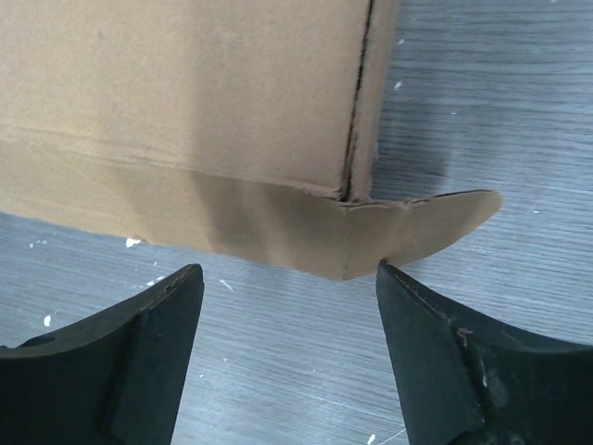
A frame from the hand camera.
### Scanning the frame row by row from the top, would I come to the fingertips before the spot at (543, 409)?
yes

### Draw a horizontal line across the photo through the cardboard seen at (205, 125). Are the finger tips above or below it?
below

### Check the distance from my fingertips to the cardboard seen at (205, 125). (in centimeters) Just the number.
6.5

